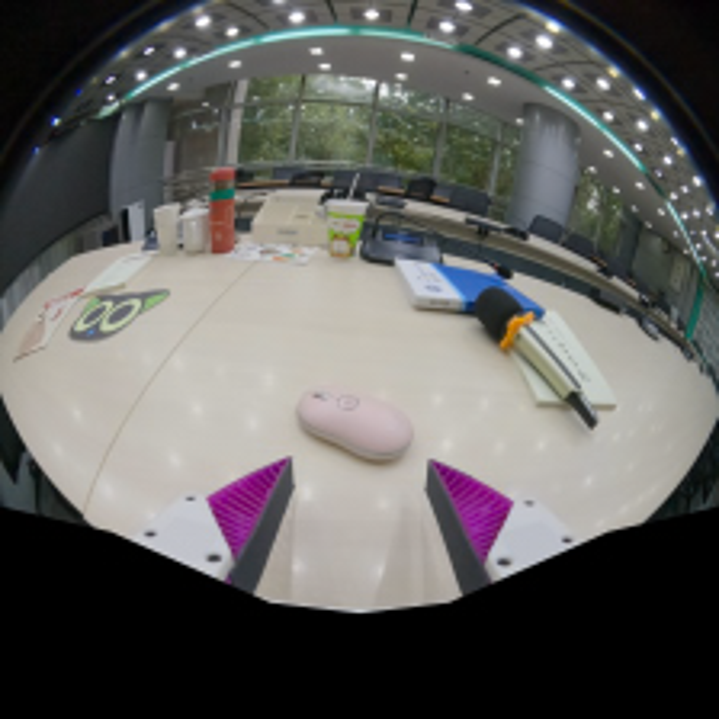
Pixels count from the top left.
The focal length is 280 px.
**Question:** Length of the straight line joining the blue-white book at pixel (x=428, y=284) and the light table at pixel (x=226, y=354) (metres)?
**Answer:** 0.366 m

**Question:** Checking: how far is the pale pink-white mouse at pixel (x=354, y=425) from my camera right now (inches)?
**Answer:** 9.0 in

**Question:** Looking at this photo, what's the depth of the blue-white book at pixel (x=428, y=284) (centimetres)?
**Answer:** 49.7 cm

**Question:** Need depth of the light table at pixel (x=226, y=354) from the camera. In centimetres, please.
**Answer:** 31.5 cm

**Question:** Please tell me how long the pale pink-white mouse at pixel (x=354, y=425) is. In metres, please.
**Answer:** 0.104 m

